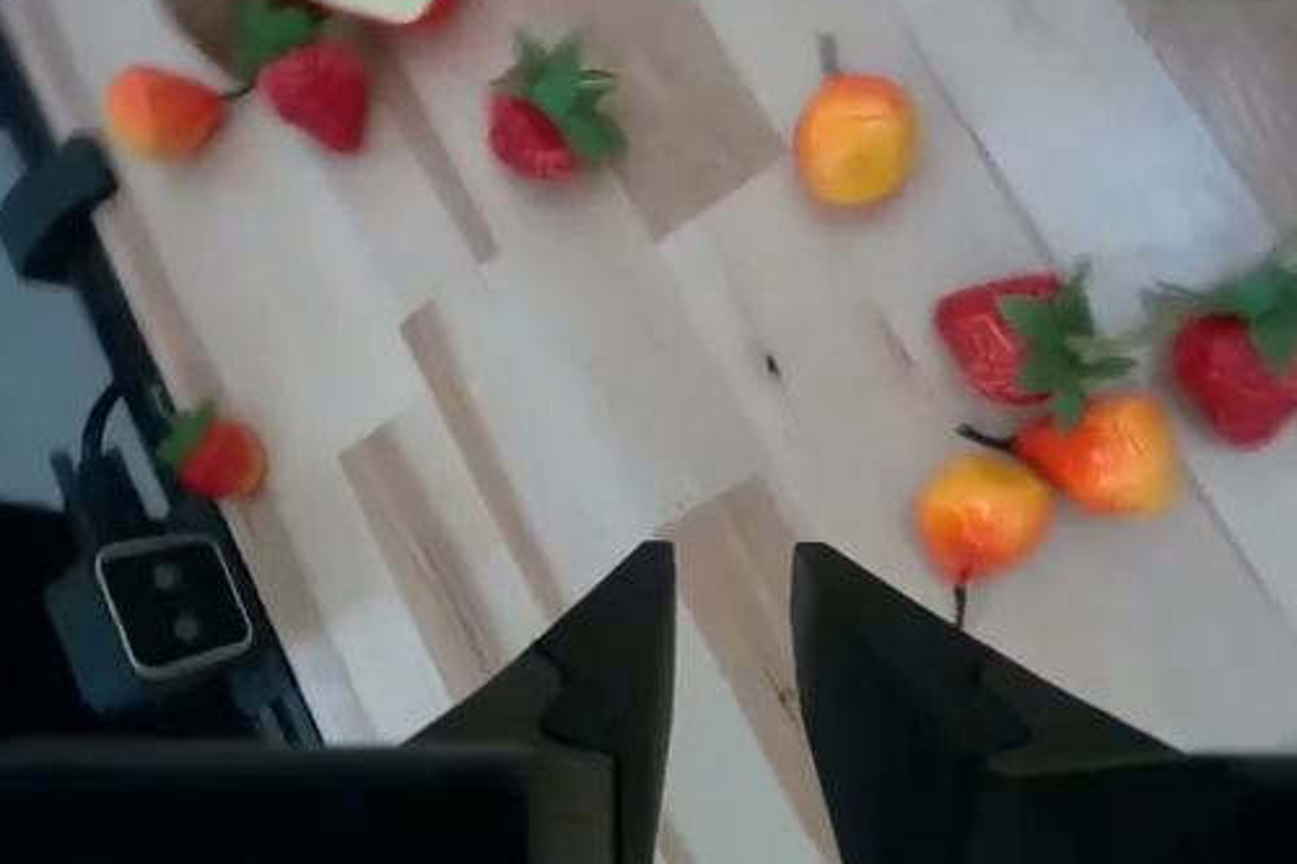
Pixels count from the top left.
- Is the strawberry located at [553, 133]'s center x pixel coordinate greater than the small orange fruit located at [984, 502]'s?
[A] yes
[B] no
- [B] no
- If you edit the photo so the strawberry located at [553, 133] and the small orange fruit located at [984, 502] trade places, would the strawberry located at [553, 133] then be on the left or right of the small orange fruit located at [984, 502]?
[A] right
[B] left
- [A] right
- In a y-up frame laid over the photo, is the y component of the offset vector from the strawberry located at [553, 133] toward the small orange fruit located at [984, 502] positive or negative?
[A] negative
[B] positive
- [A] negative
